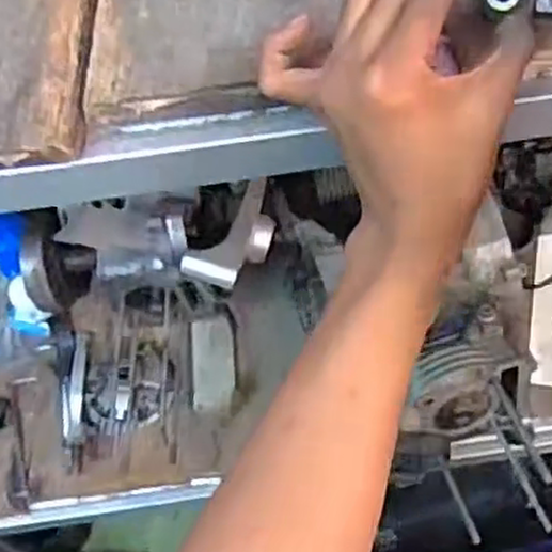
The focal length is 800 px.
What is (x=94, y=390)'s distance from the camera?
0.94 metres

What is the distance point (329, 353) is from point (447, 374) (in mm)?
380

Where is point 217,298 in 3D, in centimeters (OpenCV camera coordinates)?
(-6.1, 2.4, 89.4)

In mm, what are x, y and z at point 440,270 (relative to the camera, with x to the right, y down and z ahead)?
(76, -3, 361)

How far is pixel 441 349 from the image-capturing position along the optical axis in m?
0.72

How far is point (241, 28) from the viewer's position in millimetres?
412

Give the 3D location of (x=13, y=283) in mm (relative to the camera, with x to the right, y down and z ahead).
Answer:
(-297, 8, 970)

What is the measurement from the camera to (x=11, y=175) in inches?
16.15

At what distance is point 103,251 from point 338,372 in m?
0.54

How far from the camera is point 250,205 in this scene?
800 millimetres

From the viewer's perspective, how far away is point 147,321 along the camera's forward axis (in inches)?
35.79

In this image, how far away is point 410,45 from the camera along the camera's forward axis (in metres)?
0.32

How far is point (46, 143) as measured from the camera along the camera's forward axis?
1.274 ft

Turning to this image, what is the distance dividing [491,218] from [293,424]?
1.497 ft

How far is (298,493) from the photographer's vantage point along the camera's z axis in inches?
13.22
